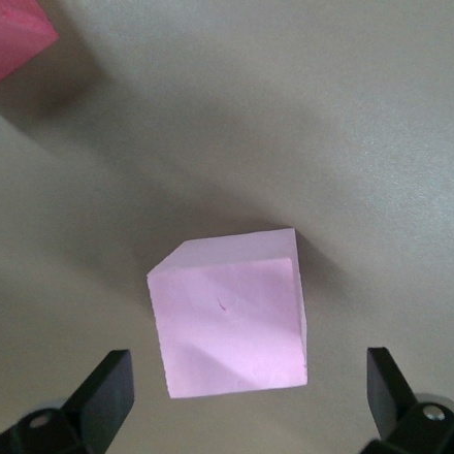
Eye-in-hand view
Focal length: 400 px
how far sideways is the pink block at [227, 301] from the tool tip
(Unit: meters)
0.010m left.
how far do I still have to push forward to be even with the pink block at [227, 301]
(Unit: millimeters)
~9mm.
